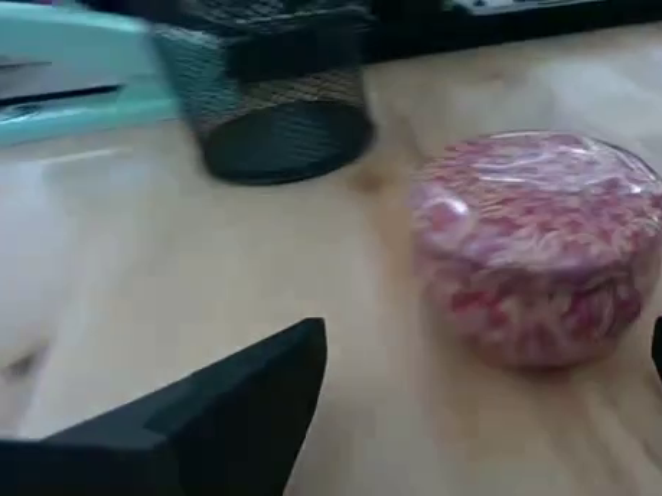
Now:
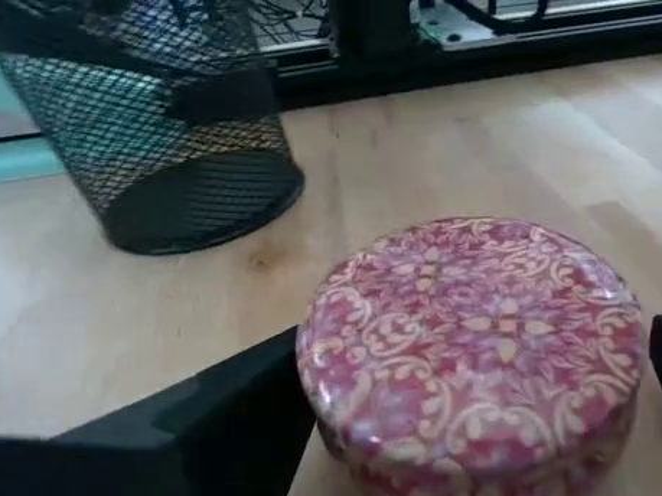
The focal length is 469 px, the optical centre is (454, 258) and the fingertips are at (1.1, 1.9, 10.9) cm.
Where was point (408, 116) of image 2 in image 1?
[448, 72]
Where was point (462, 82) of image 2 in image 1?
[486, 45]
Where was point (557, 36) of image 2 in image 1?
[574, 3]
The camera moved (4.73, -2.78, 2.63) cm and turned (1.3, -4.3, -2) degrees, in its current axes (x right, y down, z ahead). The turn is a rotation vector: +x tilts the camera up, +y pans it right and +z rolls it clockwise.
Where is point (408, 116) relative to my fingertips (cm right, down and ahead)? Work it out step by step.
Match in image 1: (448, 72)
Lens distortion: small
Without the rotation = (448, 72) rotated by (-1.3, 4.3, 2) degrees = (489, 84)
Shift in x = 489 - 408 = 81 px
Pixels from centre = 489 - 454 = 35 px
Depth = (focal length * move right - pixels from centre * move ahead) / shift = (469 * 4.73 - 35 * 2.63) / 81 = (2218.37 - 92.05) / 81 = 2126.32 / 81 = 26.3 cm
Right of the camera = (x - centre x) * depth / focal length = (408 - 454) * 26.3 / 469 = -2.6 cm
Down from the camera = (y - centre y) * depth / focal length = (116 - 258) * 26.3 / 469 = -8.0 cm
Offset = (right, down, depth) - fingertips = (-2.6, -8.0, 26.3) - (1.1, 1.9, 10.9) = (-3.7, -9.9, 15.4) cm
Would closing now pinch that exact spot? no
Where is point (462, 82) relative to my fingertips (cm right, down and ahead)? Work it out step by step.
Match in image 1: (486, 45)
Lens distortion: small
Without the rotation = (486, 45) rotated by (-1.3, 4.3, 2) degrees = (528, 58)
Shift in x = 528 - 462 = 66 px
Pixels from centre = 528 - 454 = 74 px
Depth = (focal length * move right - pixels from centre * move ahead) / shift = (469 * 4.73 - 74 * 2.63) / 66 = (2218.37 - 194.62) / 66 = 2023.75 / 66 = 30.7 cm
Right of the camera = (x - centre x) * depth / focal length = (462 - 454) * 30.7 / 469 = 0.5 cm
Down from the camera = (y - centre y) * depth / focal length = (82 - 258) * 30.7 / 469 = -11.5 cm
Offset = (right, down, depth) - fingertips = (0.5, -11.5, 30.7) - (1.1, 1.9, 10.9) = (-0.6, -13.4, 19.8) cm
Would closing now pinch that exact spot? no
